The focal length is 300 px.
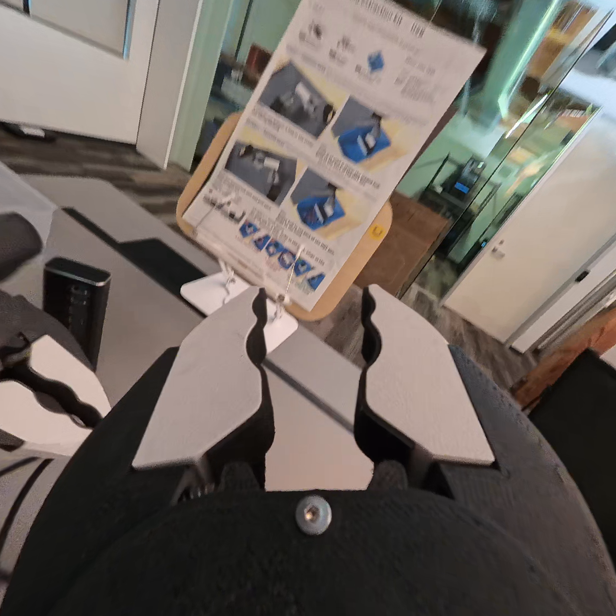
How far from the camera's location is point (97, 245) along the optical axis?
0.601m

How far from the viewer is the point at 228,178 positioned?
51.8 centimetres

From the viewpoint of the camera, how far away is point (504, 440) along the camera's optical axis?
0.211 feet

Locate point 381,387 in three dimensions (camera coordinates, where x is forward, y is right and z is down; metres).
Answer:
(0.078, 0.020, 0.021)

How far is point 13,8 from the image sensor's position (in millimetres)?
2042

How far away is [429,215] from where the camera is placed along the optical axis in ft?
8.240

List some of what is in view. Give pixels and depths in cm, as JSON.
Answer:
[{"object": "wooden board", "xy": [373, 244], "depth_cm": 46.8}, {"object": "black chair", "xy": [609, 451], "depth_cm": 67.7}]

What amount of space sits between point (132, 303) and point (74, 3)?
318.3cm

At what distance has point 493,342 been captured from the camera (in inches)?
143.45

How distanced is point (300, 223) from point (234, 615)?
0.486 metres

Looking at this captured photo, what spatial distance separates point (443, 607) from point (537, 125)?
4.483 meters

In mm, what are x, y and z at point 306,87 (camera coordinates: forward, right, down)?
(468, -1, -348)

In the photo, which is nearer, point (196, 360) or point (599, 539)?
point (599, 539)

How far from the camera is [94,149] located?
2.746 meters

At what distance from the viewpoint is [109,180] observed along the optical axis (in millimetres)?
2430

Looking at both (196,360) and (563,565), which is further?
(196,360)

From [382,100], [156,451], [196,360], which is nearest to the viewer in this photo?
[156,451]

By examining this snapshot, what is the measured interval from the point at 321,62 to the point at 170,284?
0.470 m
